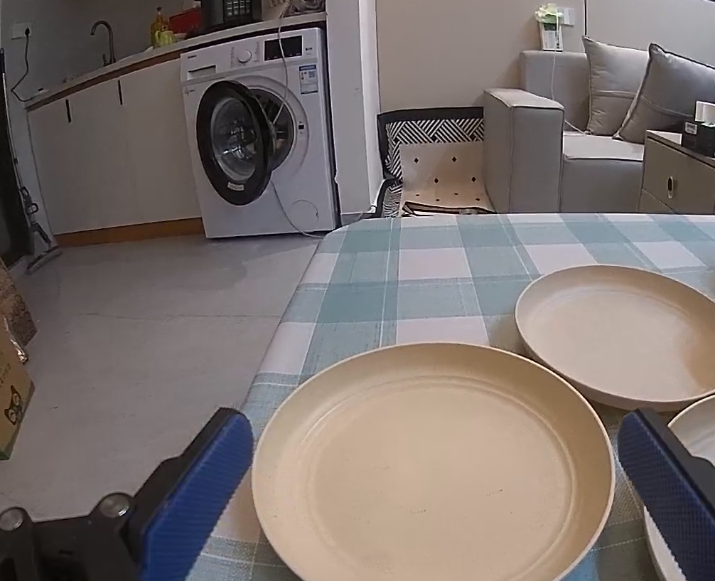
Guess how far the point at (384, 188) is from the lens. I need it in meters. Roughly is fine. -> Roughly 2.41m
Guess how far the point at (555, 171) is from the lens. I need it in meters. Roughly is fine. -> Roughly 1.39m
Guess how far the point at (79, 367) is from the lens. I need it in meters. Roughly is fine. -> Roughly 1.28m
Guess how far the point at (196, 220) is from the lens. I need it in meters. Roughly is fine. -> Roughly 2.29m
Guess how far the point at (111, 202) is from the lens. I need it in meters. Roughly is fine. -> Roughly 2.37m
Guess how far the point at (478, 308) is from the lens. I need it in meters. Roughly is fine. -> Roughly 0.39m
